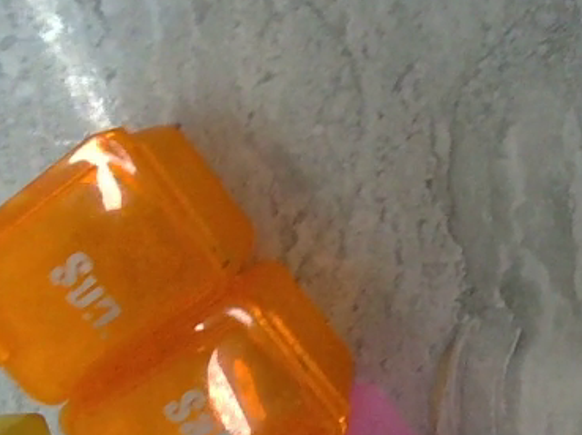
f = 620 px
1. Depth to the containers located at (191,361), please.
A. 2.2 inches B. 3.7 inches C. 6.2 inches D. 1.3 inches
B.
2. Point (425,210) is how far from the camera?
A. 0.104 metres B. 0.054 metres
A.
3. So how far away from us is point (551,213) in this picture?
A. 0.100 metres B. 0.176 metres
A.
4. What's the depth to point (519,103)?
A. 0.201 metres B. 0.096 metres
B.
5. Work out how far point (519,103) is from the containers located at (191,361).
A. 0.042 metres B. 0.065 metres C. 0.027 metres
B.
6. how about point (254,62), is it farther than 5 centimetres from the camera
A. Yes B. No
A.
